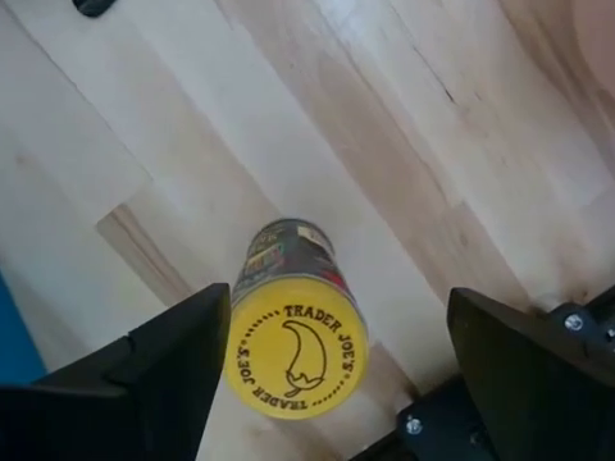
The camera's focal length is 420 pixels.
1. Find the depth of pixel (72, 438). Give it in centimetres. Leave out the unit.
4.4
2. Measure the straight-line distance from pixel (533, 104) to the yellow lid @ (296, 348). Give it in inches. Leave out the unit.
7.5
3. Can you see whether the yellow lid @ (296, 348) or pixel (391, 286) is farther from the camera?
pixel (391, 286)
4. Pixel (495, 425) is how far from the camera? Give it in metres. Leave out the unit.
0.085
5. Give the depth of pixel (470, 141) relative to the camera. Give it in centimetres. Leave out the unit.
22.9
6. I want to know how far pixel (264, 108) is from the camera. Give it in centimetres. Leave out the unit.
22.0
